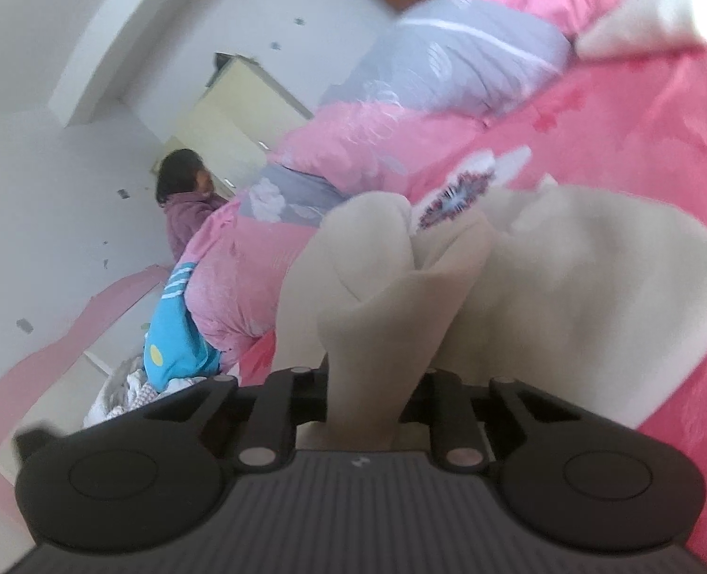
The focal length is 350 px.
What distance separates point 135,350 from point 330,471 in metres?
1.540

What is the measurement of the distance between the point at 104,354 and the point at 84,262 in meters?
0.591

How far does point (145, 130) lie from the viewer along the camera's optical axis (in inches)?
100.68

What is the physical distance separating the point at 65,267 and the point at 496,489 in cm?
192.5

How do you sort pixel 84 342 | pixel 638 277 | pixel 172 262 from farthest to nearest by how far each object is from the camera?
pixel 172 262 > pixel 84 342 > pixel 638 277

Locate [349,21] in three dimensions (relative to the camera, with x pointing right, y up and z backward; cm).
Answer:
(-3.8, 197.0, -207.6)

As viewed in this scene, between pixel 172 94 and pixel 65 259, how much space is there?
6.141ft

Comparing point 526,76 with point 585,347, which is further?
point 526,76

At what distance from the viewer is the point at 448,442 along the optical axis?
0.062 m

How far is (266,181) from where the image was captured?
0.682 metres

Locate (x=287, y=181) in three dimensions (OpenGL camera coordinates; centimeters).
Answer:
(-12.8, 20.4, -65.4)

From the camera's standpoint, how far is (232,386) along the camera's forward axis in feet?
0.281

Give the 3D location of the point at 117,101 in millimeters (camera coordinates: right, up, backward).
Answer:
(-2266, 1738, -2445)

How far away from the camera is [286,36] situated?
2.164m

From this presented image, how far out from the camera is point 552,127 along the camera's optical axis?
1.174 ft

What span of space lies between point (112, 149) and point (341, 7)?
2056 mm

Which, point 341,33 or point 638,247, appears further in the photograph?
point 341,33

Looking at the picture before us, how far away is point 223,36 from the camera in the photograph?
217.5 centimetres

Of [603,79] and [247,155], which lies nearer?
[603,79]

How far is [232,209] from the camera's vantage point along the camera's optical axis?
33.38 inches

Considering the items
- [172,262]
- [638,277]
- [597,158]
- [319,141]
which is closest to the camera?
[638,277]

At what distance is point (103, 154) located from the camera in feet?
6.529

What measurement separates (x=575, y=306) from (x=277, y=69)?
2.811 meters
